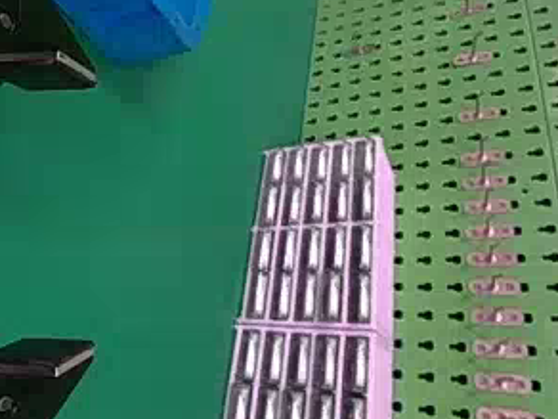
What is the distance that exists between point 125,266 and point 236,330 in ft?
0.844

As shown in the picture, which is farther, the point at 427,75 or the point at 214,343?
the point at 427,75

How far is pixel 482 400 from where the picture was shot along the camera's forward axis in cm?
61.4

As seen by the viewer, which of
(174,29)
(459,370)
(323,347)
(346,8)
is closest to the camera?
(174,29)

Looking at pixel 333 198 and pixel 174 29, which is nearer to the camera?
pixel 174 29

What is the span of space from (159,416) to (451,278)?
51.4 cm

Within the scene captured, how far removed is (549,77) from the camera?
2.619 feet

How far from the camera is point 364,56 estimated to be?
102.0 centimetres

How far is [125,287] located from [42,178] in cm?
15.0

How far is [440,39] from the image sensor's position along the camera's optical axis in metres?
0.949

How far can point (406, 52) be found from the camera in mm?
972

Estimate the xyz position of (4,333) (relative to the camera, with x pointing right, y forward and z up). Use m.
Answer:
(-0.226, 0.338, -0.103)

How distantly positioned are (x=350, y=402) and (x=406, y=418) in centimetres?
16.0

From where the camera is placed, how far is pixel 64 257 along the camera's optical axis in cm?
39.4

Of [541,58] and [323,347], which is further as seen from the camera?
[541,58]

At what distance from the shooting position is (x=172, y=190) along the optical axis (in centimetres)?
55.3

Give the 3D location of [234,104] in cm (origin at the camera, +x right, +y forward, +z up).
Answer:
(-7.7, 71.5, 18.1)

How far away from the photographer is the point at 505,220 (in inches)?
28.29

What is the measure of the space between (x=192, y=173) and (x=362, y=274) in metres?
0.290

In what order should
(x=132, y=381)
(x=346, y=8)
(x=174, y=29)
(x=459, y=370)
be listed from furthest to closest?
(x=346, y=8) → (x=459, y=370) → (x=132, y=381) → (x=174, y=29)

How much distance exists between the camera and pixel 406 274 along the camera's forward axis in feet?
2.456

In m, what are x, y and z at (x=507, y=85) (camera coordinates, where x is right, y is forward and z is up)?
(0.462, 0.828, 0.252)

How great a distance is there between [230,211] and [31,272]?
1.149ft
